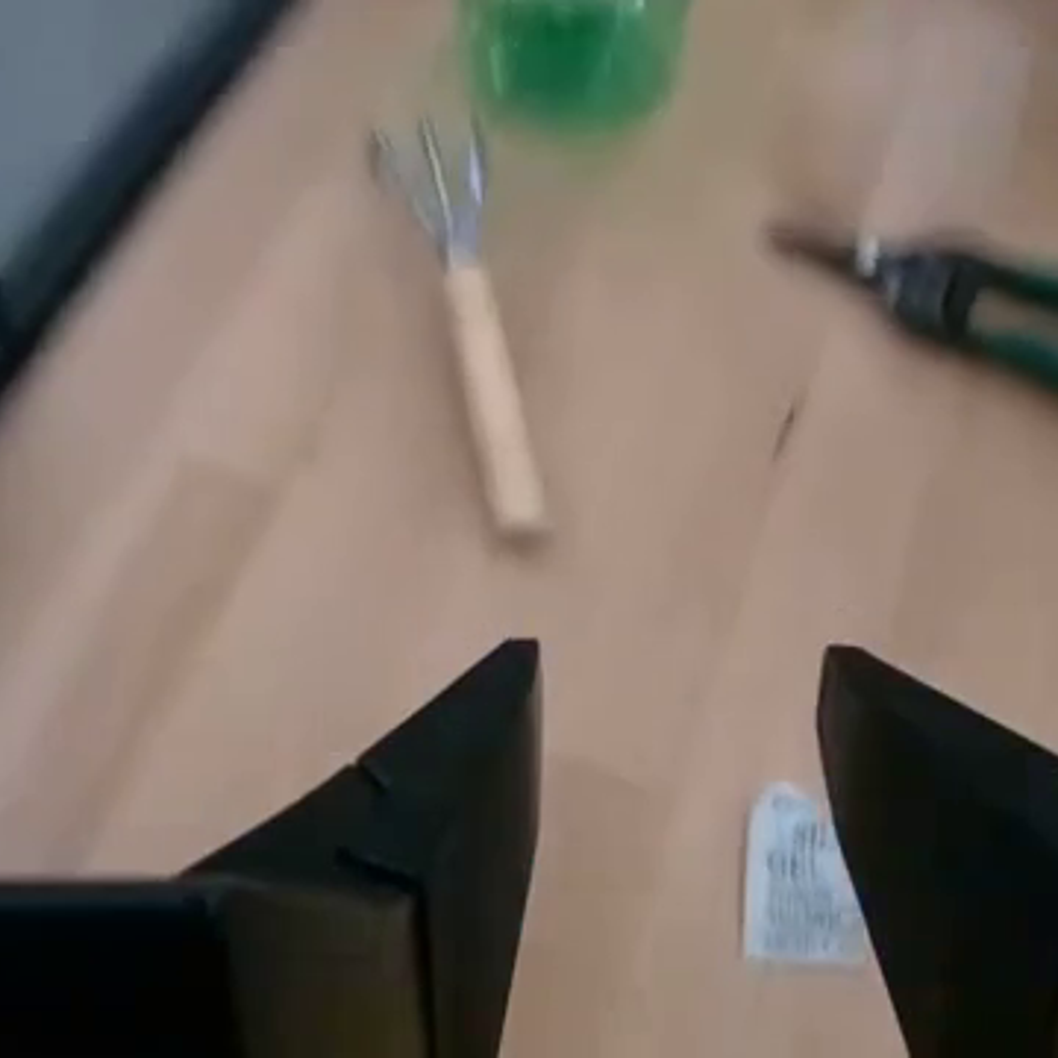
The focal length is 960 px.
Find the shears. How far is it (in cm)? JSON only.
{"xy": [1038, 301], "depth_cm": 33.5}
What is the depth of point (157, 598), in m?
0.274
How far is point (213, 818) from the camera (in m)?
0.251
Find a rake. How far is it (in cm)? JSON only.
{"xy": [474, 371], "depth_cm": 30.3}
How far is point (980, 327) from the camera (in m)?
0.330
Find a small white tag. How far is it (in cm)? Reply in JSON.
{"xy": [797, 877], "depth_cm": 25.7}
